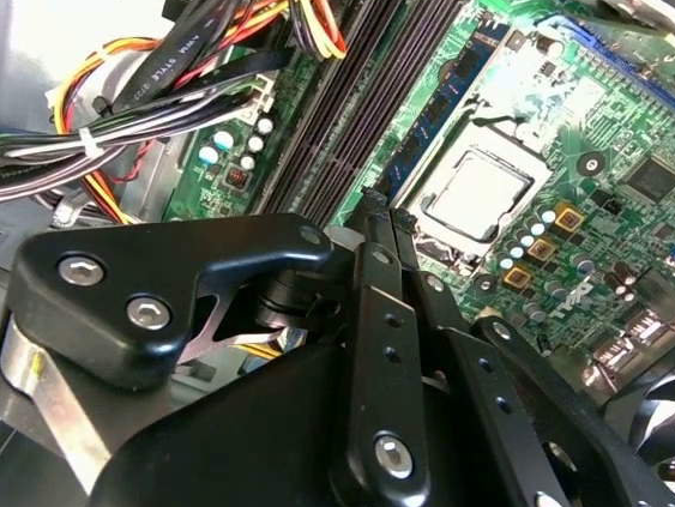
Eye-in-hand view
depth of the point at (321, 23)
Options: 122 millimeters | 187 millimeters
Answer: 122 millimeters
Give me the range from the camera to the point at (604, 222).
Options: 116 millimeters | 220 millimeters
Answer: 220 millimeters
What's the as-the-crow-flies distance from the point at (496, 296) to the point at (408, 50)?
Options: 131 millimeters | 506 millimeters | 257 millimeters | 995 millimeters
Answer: 131 millimeters
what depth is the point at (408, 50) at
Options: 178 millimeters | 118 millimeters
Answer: 178 millimeters
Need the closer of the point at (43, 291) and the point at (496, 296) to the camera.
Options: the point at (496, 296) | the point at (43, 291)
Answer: the point at (43, 291)
